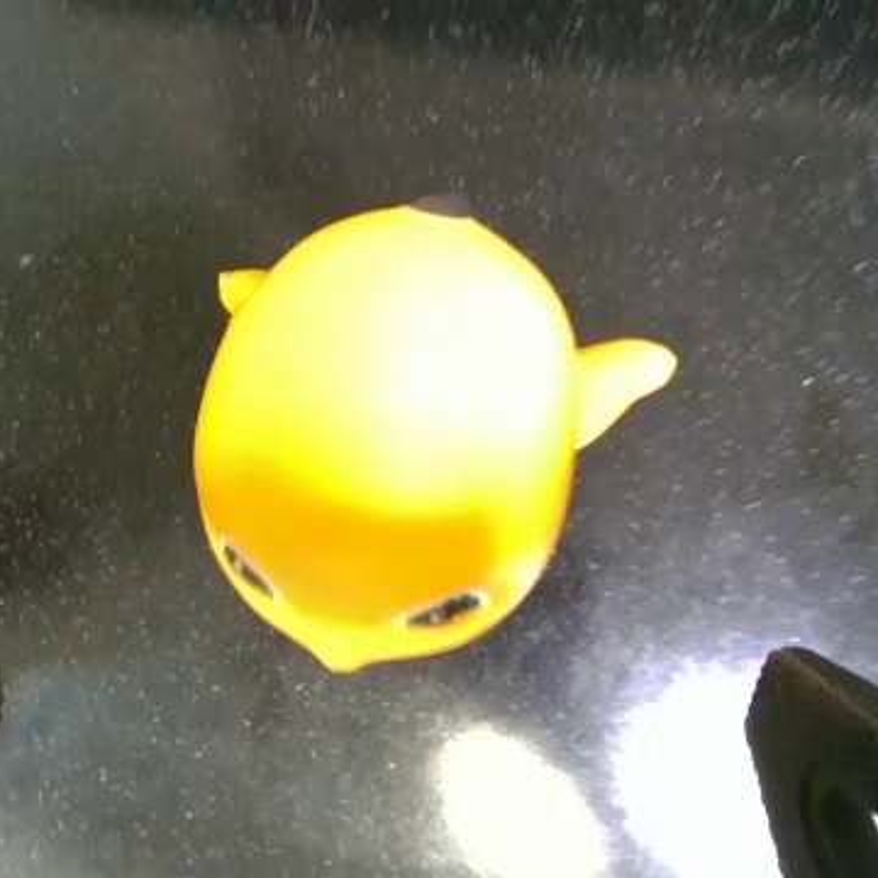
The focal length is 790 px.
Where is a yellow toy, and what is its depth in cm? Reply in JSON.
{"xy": [403, 406], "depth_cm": 10.5}
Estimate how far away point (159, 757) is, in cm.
24.2
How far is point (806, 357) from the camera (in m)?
0.218
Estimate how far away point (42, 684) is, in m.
0.250
